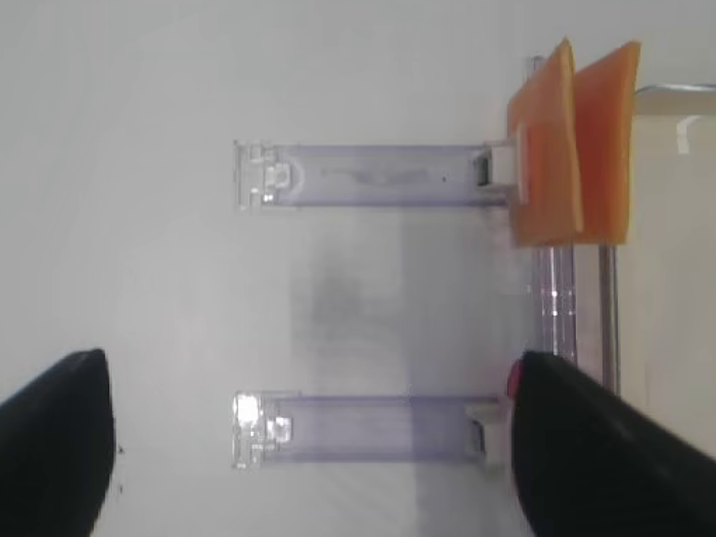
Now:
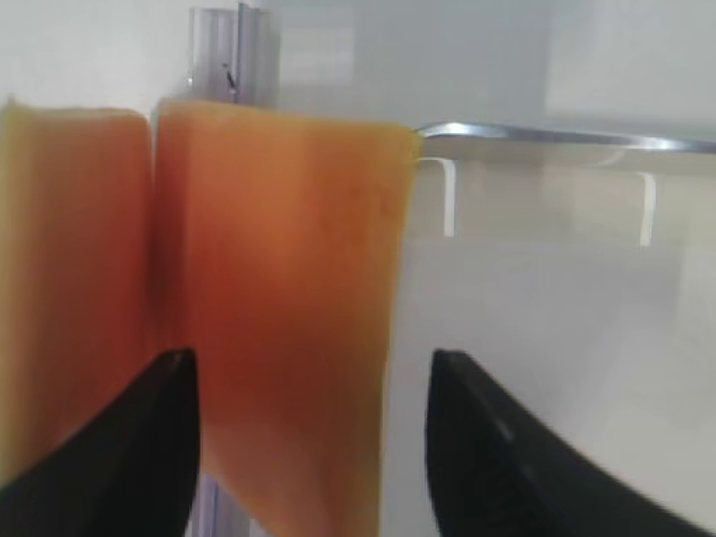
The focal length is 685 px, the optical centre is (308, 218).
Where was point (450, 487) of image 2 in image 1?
on the gripper
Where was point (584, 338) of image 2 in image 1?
out of view
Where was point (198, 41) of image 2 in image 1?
[523, 69]
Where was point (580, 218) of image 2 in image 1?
[712, 138]
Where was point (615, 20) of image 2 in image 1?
[710, 45]
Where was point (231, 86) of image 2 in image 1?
hidden
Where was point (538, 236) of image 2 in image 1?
[693, 148]
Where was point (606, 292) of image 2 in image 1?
out of view
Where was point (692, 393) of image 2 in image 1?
out of view
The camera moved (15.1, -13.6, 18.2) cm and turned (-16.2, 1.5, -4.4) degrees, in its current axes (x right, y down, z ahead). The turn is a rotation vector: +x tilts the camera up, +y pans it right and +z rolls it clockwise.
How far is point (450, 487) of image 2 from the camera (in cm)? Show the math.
Match in image 1: it moves with the camera, so can't triangulate
Estimated depth ~ 10.4 cm
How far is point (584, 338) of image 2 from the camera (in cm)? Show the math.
Match in image 1: out of view, so can't triangulate
Estimated depth ~ 19.7 cm
